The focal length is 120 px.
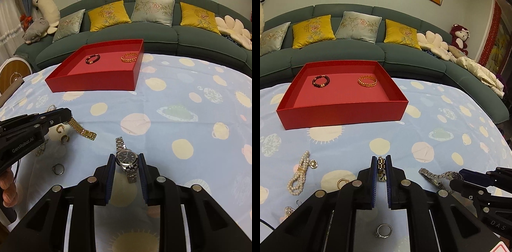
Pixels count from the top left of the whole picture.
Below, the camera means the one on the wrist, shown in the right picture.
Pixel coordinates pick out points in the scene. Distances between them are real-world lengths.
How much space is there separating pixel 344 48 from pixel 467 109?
841 millimetres

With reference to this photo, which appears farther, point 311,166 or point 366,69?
point 366,69

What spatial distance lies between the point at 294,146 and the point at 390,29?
138.3cm

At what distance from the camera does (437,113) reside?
30.8 centimetres

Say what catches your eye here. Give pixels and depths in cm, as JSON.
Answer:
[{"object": "red box", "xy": [343, 114], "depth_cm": 19.3}, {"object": "table", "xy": [439, 120], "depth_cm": 28.8}, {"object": "gold watch", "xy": [381, 169], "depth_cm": 12.0}]

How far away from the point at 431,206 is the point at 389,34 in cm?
138.3

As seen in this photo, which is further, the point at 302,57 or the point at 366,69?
the point at 302,57

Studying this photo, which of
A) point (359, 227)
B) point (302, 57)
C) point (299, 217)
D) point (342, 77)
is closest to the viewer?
point (299, 217)

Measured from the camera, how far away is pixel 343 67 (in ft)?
1.11

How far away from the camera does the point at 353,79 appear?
335 mm

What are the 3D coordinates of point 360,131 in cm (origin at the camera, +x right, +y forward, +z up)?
(-4.5, 21.0, -1.0)

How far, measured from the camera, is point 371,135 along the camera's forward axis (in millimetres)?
209

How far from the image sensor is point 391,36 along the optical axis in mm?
1003

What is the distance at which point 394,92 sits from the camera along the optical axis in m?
0.27

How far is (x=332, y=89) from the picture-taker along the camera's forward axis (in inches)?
11.04

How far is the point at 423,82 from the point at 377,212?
0.46 meters

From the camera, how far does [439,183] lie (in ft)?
0.53

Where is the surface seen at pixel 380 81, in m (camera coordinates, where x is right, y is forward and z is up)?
(-0.017, 0.345, 0.134)
